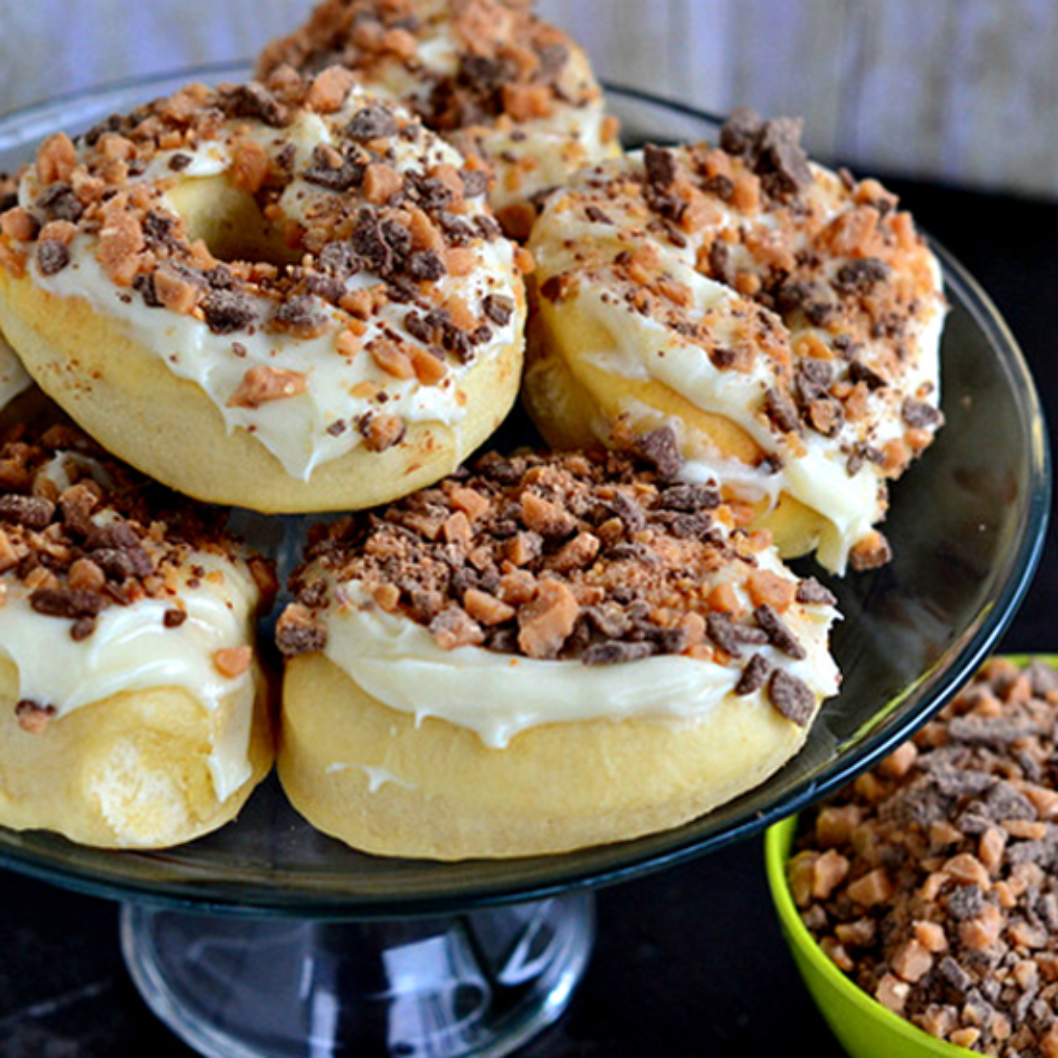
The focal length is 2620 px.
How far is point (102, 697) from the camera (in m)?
0.372
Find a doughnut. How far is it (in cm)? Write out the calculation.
Position in the image: (543, 660)
Opposite edges: (285, 699), (831, 618)
Apparent size = sqrt((831 - 285)^2 + (699 - 618)^2) = 552 px
True size: about 8.0 cm
Depth = focal length * true size / apparent size = 2620 * 8.0 / 552 = 38.0 cm
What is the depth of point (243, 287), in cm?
38.8
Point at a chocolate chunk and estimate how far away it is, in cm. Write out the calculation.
Position in the image: (987, 731)
Opposite edges: (949, 730), (1035, 731)
Apparent size = sqrt((1035 - 949)^2 + (731 - 730)^2) = 86 px
True size: about 1.5 cm
Depth = focal length * true size / apparent size = 2620 * 1.5 / 86 = 45.7 cm
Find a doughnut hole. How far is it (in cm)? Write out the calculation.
Position in the image: (229, 222)
Opposite edges: (174, 187), (297, 262)
Apparent size = sqrt((297 - 174)^2 + (262 - 187)^2) = 144 px
True size: about 2.3 cm
Depth = focal length * true size / apparent size = 2620 * 2.3 / 144 = 41.8 cm
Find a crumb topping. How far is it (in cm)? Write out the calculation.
Position in the image: (566, 570)
Opposite edges: (308, 547), (831, 597)
Apparent size = sqrt((831 - 308)^2 + (597 - 547)^2) = 525 px
True size: about 7.8 cm
Depth = focal length * true size / apparent size = 2620 * 7.8 / 525 = 38.9 cm
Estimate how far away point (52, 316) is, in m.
0.386
